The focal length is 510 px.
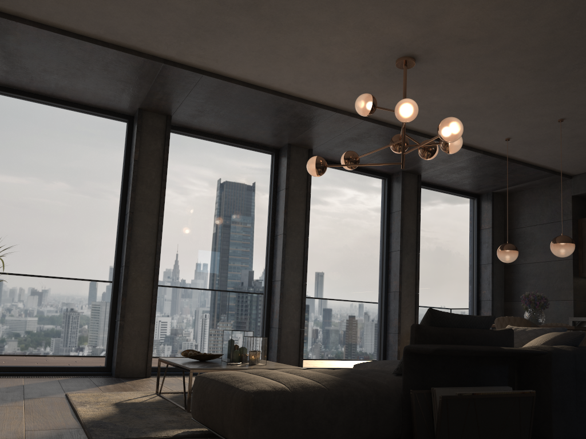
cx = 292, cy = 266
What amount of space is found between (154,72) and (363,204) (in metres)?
3.64

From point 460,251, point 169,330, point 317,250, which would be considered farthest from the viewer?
point 460,251

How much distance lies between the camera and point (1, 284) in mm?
5212

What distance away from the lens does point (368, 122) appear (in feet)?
19.0

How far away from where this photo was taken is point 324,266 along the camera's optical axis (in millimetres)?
7080

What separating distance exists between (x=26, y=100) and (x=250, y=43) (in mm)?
2738

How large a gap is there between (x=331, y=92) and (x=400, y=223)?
2.74 m

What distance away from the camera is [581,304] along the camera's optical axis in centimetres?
738

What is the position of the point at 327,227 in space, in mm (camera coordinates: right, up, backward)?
(482, 538, -7148)

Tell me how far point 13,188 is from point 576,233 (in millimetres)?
7456

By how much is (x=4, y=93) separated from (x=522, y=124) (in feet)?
18.8

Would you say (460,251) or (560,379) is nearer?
(560,379)

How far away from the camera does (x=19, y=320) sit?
5.26 m

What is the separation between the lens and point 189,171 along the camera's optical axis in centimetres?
626

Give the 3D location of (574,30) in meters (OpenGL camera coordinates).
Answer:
(2.21, 1.85, -3.97)

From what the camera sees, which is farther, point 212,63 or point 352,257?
point 352,257

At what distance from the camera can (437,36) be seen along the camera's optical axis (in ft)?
13.6

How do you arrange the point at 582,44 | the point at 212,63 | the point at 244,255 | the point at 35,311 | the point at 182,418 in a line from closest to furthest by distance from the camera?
the point at 182,418, the point at 582,44, the point at 212,63, the point at 35,311, the point at 244,255

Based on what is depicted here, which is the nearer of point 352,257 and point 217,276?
point 217,276

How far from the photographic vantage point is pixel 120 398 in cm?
386

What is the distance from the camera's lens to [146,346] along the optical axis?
18.3ft

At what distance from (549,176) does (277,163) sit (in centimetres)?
403

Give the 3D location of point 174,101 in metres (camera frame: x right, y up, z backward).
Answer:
(-1.29, 1.79, -5.51)
